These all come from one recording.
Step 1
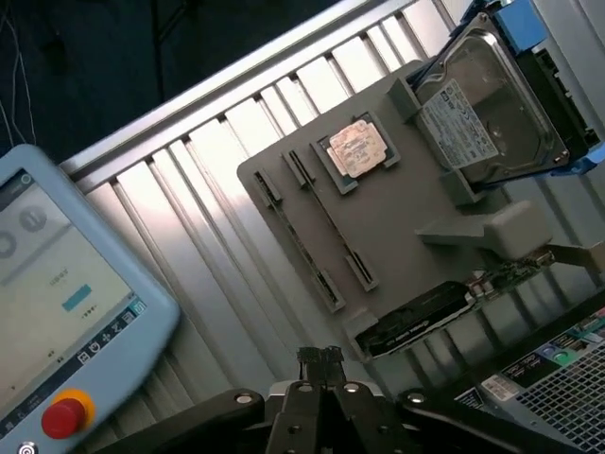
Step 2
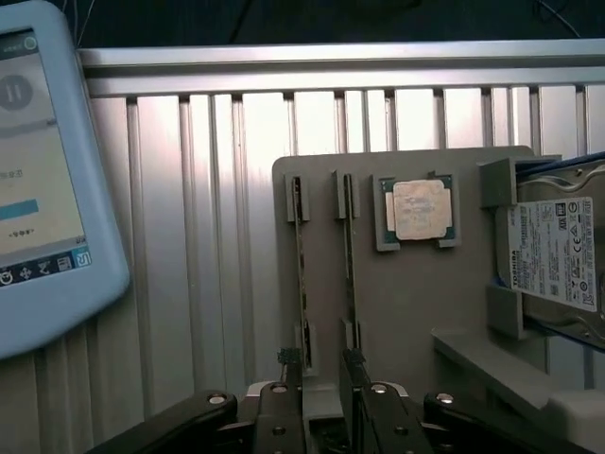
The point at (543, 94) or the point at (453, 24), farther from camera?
That's the point at (453, 24).

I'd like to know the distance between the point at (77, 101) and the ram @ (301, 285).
They're about 200 millimeters apart.

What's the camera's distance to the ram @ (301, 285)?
Close to 274 millimeters.

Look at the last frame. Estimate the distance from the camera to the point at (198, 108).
That's 287 millimeters.

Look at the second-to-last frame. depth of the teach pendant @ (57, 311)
It's 322 millimeters away.

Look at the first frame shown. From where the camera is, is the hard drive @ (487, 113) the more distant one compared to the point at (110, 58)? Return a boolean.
false

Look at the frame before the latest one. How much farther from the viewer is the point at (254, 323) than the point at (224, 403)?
It's 259 millimeters farther away.

